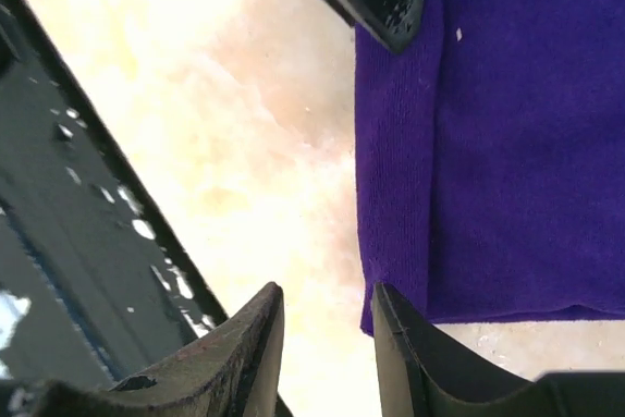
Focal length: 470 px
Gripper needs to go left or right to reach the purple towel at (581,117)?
Right
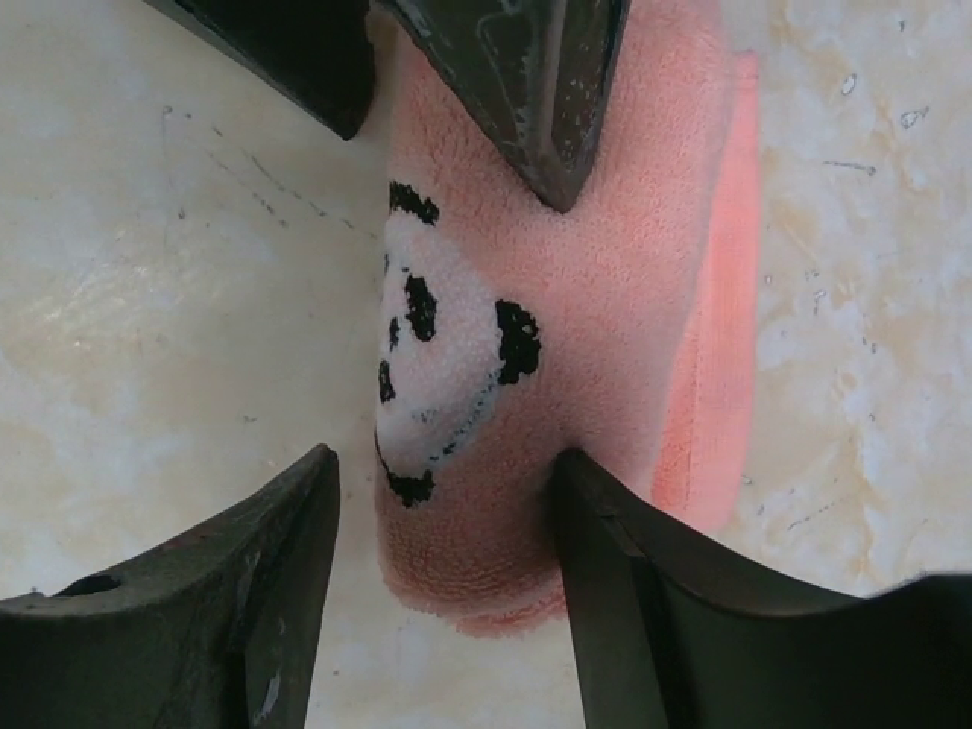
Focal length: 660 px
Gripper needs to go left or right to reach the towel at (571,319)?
Right
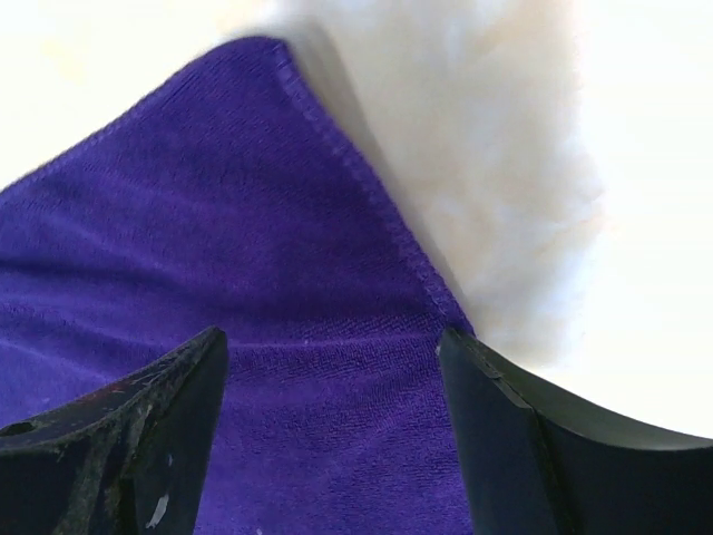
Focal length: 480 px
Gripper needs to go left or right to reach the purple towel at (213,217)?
Left
